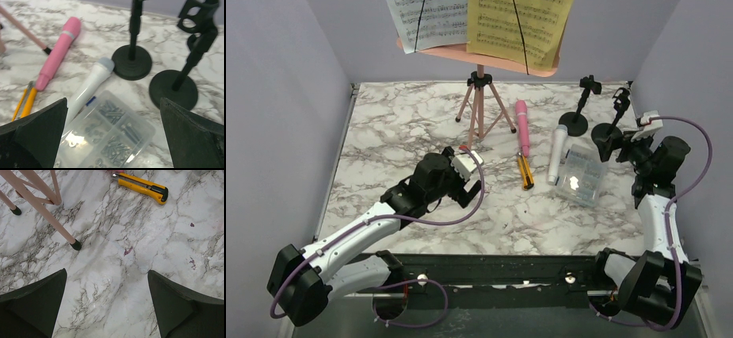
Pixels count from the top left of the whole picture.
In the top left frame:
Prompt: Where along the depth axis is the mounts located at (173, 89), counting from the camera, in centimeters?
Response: 35.7 centimeters.

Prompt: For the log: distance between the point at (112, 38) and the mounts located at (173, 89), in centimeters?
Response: 23.3 centimeters.

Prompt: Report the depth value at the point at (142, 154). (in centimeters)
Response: 31.4 centimeters.

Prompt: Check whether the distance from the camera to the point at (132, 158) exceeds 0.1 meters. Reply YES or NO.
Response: YES.

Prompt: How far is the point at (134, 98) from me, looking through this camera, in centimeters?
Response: 37.4 centimeters.

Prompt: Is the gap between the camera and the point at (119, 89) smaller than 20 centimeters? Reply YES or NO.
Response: NO.

